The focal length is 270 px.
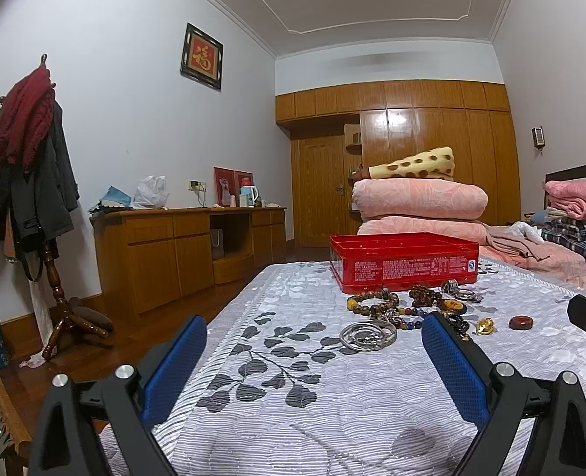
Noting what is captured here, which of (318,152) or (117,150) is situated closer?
(117,150)

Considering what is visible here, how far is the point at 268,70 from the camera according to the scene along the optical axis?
3.623m

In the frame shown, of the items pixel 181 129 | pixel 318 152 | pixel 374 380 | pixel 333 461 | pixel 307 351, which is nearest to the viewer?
pixel 333 461

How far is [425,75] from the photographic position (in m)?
2.997

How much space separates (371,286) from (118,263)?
154.9 cm

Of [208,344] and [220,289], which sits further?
[220,289]

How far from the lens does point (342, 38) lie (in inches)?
127.97

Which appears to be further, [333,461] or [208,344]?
[208,344]

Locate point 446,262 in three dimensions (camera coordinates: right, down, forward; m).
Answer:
(0.244, 0.040, 0.377)

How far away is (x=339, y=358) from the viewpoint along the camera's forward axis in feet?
0.686

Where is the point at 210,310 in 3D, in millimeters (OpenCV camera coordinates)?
(-529, 454, 1605)

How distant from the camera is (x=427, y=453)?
9.1 cm

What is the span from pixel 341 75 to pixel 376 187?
3.235 metres

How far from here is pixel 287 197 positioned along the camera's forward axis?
169.88 inches

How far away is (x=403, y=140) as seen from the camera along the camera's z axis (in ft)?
10.615

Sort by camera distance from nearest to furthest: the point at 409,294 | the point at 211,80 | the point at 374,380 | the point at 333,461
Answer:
the point at 333,461 → the point at 374,380 → the point at 409,294 → the point at 211,80

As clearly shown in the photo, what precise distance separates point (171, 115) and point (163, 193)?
0.901 meters

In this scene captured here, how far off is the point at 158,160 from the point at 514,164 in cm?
421.8

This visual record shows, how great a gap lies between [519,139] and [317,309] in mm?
3959

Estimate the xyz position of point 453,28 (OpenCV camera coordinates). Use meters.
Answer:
(2.264, -3.107, 2.453)

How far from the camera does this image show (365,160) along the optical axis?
347.8 cm

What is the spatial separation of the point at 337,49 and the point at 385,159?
6.680 ft

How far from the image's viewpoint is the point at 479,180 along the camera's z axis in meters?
2.882
